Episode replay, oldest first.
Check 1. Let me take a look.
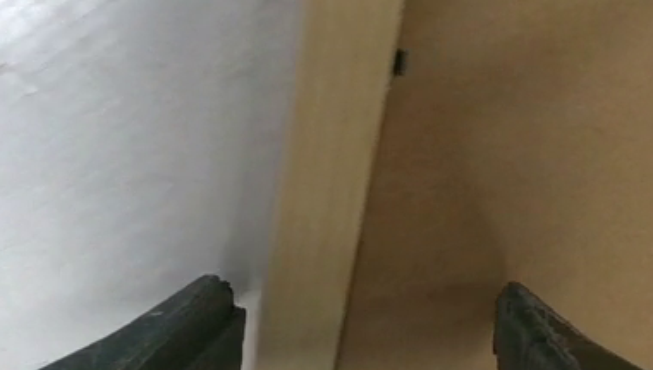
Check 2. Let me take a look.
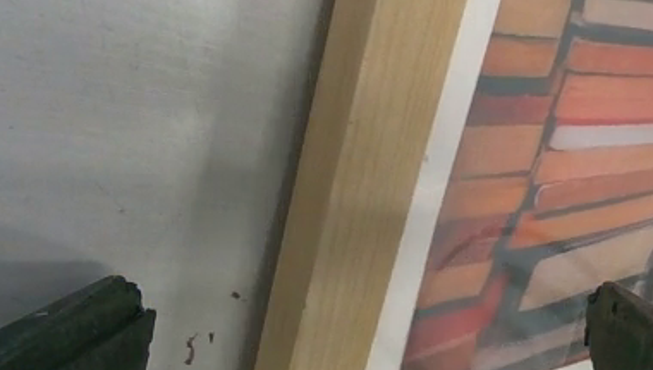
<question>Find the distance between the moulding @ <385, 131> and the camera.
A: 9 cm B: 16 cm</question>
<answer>B</answer>
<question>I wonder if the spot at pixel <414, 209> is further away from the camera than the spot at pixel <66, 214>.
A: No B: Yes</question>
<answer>B</answer>
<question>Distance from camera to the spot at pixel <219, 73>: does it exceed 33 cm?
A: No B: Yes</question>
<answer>A</answer>
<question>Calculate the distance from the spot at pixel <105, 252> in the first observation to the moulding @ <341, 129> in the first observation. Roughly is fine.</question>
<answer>5 cm.</answer>
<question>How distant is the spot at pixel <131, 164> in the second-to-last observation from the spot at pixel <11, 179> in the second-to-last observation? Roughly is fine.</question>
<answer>2 cm.</answer>
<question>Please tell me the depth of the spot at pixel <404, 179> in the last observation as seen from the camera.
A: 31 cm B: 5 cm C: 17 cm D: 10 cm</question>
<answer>C</answer>
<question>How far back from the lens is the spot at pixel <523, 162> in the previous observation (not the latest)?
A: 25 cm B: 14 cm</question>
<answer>B</answer>
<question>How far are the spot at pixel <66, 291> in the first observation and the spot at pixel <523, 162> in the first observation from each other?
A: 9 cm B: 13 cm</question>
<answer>A</answer>
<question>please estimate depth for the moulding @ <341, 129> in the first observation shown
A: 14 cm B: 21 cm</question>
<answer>A</answer>
